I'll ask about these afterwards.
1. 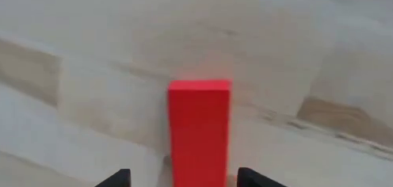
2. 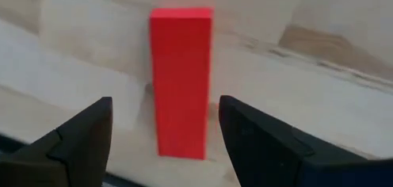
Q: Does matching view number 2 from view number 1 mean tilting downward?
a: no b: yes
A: b
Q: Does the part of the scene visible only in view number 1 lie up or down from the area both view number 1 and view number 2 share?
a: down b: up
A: b
